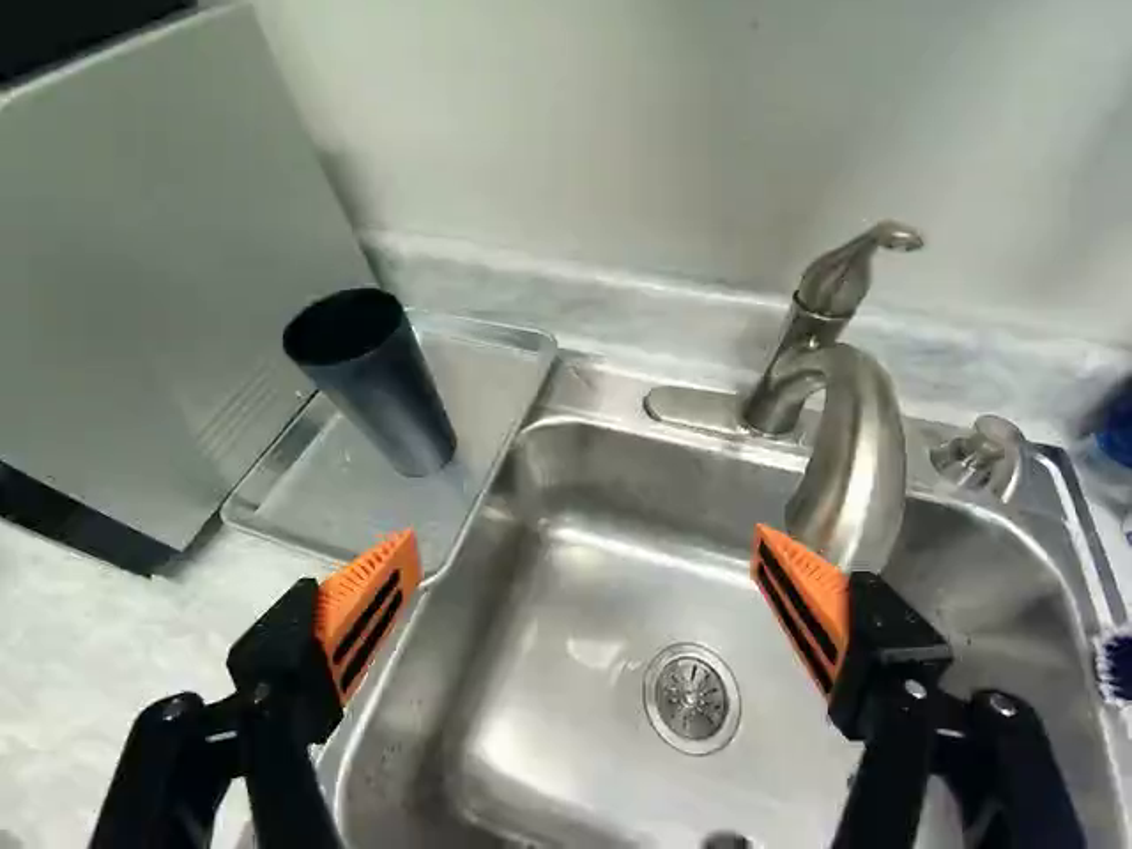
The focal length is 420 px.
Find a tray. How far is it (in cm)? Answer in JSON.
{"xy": [513, 335], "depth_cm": 52.8}
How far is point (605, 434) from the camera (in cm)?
47.9
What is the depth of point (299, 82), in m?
0.419
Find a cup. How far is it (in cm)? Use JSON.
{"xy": [375, 379], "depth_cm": 31.4}
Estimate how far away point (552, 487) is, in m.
0.550
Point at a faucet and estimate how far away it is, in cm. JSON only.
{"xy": [855, 450], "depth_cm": 20.4}
